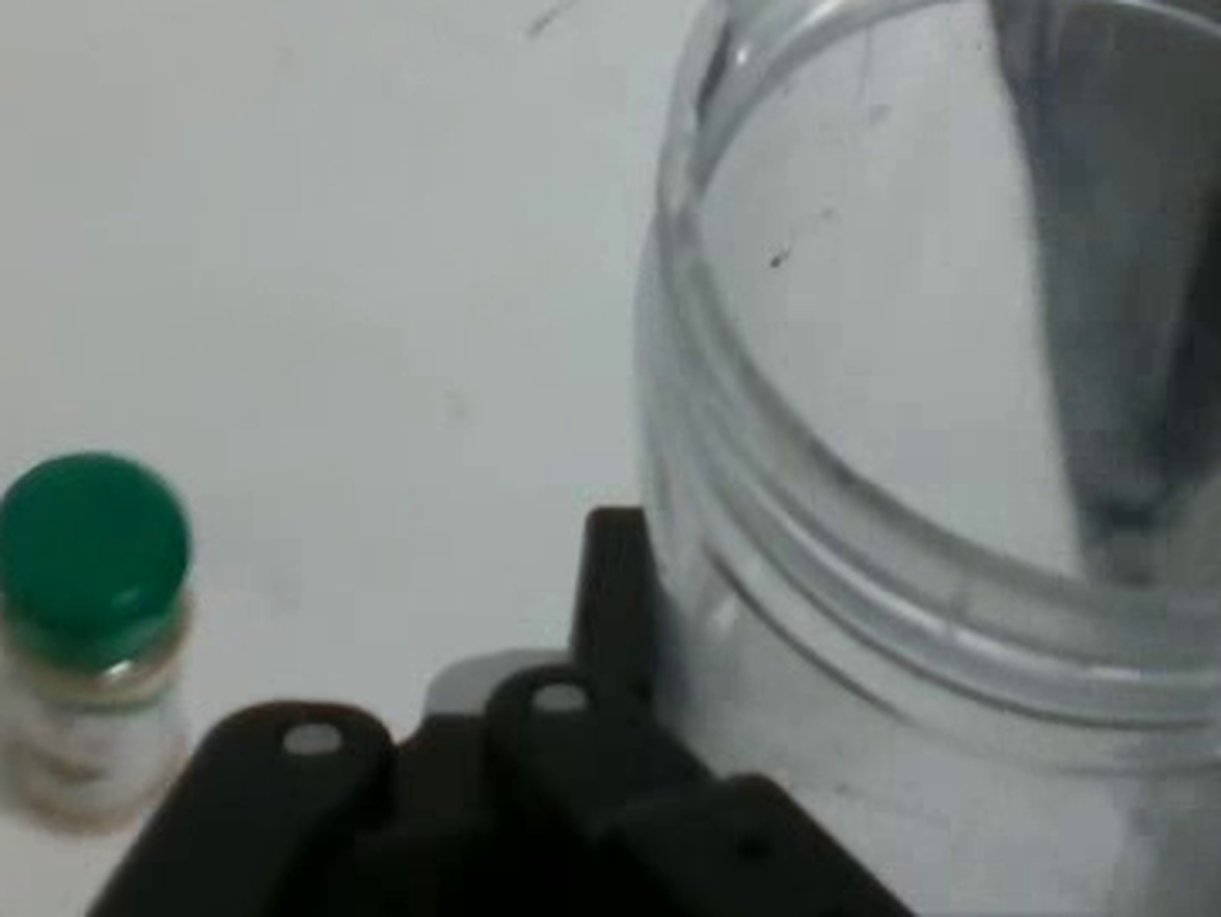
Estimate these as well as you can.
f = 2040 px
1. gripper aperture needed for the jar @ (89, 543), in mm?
I'd put it at 33 millimetres.
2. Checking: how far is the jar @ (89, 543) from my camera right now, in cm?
I'd estimate 37.7 centimetres.
